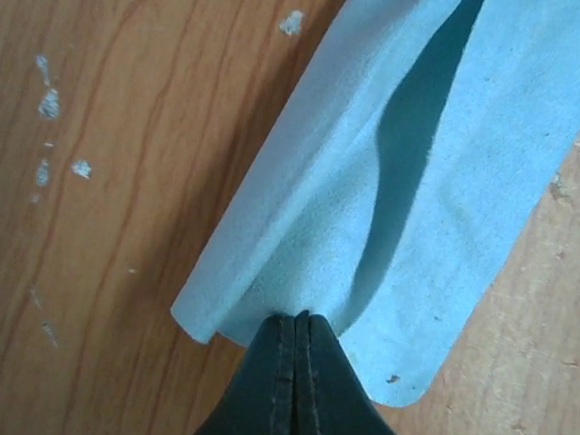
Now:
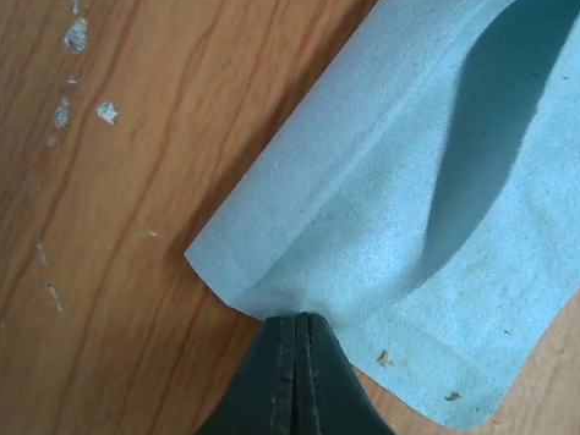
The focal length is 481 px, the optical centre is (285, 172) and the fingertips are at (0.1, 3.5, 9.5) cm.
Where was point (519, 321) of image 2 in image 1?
[447, 308]
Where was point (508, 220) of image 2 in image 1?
[430, 219]
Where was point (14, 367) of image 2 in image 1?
[18, 400]
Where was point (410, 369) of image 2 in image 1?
[357, 359]
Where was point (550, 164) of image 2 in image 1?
[462, 168]
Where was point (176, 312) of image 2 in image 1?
[158, 338]
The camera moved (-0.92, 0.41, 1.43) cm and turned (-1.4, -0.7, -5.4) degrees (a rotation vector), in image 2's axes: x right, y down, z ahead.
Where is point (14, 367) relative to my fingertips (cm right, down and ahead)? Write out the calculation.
In image 1: (18, 400)
Lens distortion: small
Without the rotation = (18, 400) rotated by (1.4, 0.7, 5.4) degrees = (9, 359)
Shift in y = 359 - 367 = -8 px, too small to triangulate
Estimated depth ~ 9.6 cm
Right of the camera = (x - centre x) * depth / focal length = (14 - 285) * 9.6 / 481 = -5.4 cm
Down from the camera = (y - centre y) * depth / focal length = (367 - 172) * 9.6 / 481 = 3.9 cm
Offset = (right, down, depth) - fingertips = (-5.4, 3.9, 9.6) - (0.1, 3.5, 9.5) = (-5.5, 0.4, 0.1) cm
Between the fingers? no
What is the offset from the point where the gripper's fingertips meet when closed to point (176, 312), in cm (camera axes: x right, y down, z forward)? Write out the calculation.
In image 1: (158, 338)
Lens distortion: small
Without the rotation = (158, 338) rotated by (1.4, 0.7, 5.4) degrees = (151, 312)
Shift in x = 151 - 176 = -25 px
Pixels from centre = 151 - 285 = -134 px
Depth = (focal length * move right - pixels from centre * move ahead) / shift = (481 * (-0.92) - (-134) * 1.43) / (-25) = (-442.52 - (-191.62)) / (-25) = -250.9 / (-25) = 10.0 cm
Right of the camera = (x - centre x) * depth / focal length = (176 - 285) * 10.0 / 481 = -2.3 cm
Down from the camera = (y - centre y) * depth / focal length = (312 - 172) * 10.0 / 481 = 2.9 cm
Offset = (right, down, depth) - fingertips = (-2.3, 2.9, 10.0) - (0.1, 3.5, 9.5) = (-2.4, -0.6, 0.5) cm
Between the fingers? maybe
